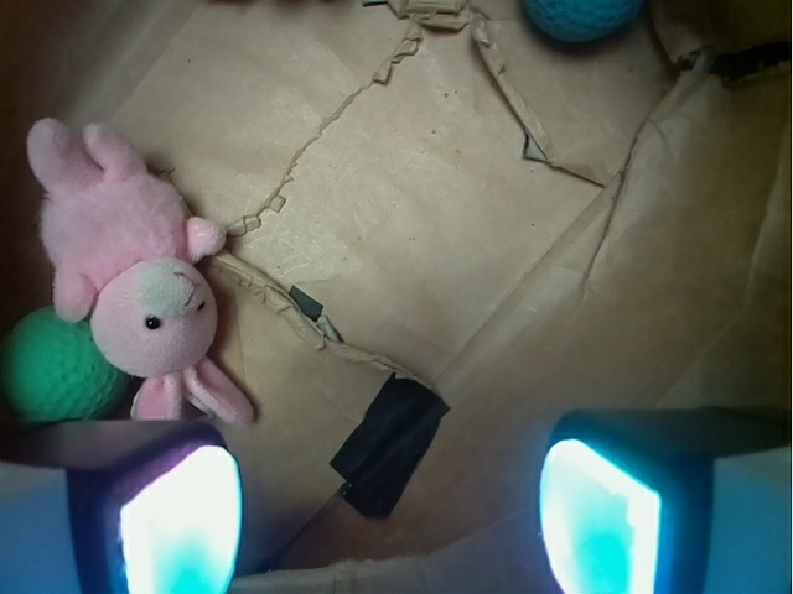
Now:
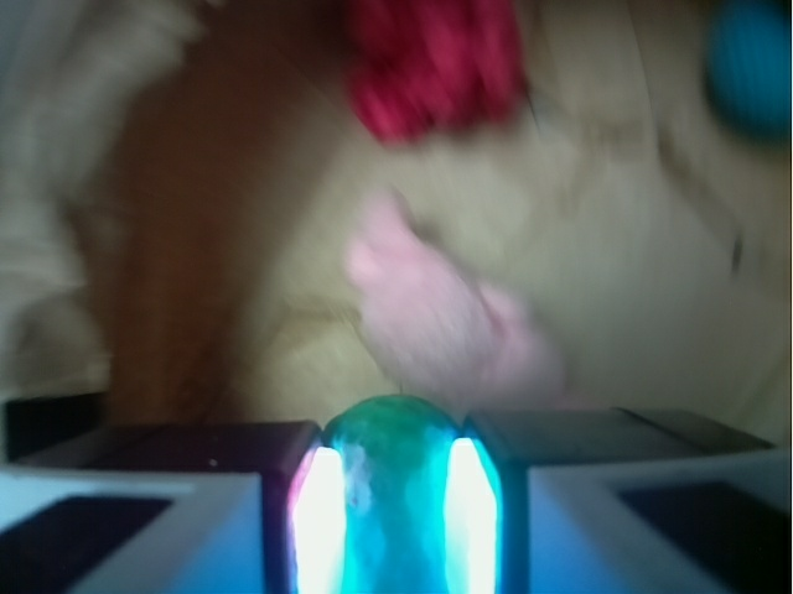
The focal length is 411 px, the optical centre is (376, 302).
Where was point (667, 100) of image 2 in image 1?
out of view
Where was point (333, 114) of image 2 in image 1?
out of view
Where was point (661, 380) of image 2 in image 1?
[453, 252]
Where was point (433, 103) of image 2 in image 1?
out of view
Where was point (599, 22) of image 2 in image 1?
out of view
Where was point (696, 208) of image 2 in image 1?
[497, 88]
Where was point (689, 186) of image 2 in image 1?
[493, 65]
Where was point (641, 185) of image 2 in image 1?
[448, 59]
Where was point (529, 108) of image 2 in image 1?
out of view
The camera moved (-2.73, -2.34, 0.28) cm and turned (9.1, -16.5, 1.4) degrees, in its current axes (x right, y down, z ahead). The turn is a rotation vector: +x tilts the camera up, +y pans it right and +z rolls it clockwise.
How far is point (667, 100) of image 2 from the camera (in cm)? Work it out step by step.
In image 1: out of view, so can't triangulate
Depth ~ 13.1 cm
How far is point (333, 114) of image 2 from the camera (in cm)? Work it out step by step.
In image 1: out of view, so can't triangulate
Depth ~ 15.6 cm
